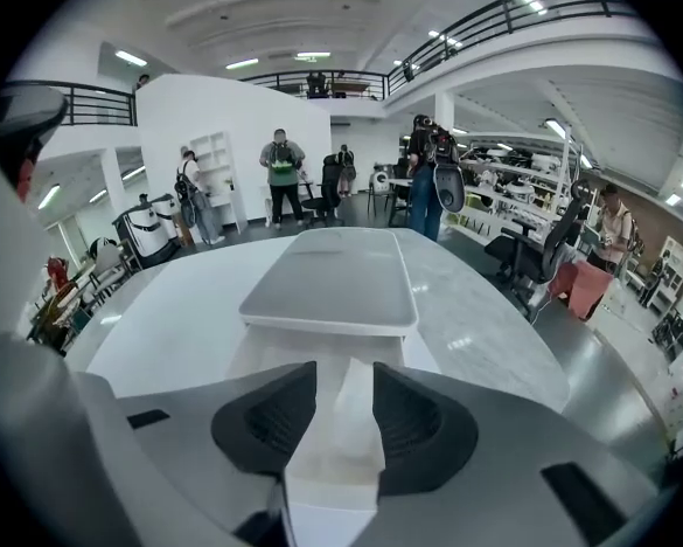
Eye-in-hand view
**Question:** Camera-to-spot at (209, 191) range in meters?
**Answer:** Its depth is about 2.76 metres.

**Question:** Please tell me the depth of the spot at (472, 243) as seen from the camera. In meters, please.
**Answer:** I'd estimate 2.29 metres.

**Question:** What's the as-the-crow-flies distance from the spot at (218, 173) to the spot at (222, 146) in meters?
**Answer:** Best guess: 0.49 metres.

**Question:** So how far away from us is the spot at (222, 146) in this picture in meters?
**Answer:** Around 2.43 metres.

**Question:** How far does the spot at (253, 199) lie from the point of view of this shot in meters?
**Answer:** The depth is 3.11 metres.

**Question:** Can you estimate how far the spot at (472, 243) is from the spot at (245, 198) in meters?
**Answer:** About 4.01 metres apart.

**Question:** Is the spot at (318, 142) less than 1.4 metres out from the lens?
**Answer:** No

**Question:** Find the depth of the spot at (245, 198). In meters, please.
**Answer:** The camera is 3.05 metres from the spot at (245, 198).

